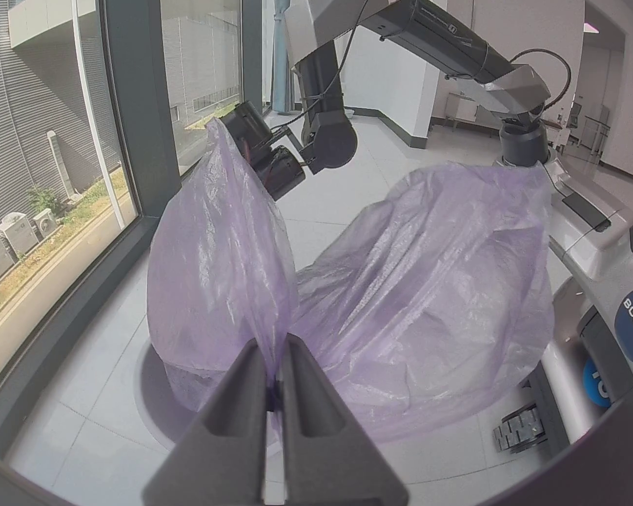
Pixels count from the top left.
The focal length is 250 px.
For this image, determine the depth of the point at x=485, y=126. Use cm. Answer in JSON. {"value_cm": 290.0}
Now find how far the point at x=381, y=170 is from the point at x=60, y=147. Use cm. Answer in JSON. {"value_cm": 149.6}
At what distance from the camera does the point at x=63, y=322 appear? Use cm. Answer in JSON. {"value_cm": 41.6}
Do you think the point at x=143, y=264 or the point at x=60, y=147 is closer to the camera? Answer in JSON. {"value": "point at x=60, y=147"}
Could you check if the point at x=166, y=5 is closer to the camera than 30 centimeters? Answer in JSON. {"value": false}
From the camera's point of view, is the point at x=381, y=170 or the point at x=470, y=113 farther away? Answer in JSON. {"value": "point at x=470, y=113"}
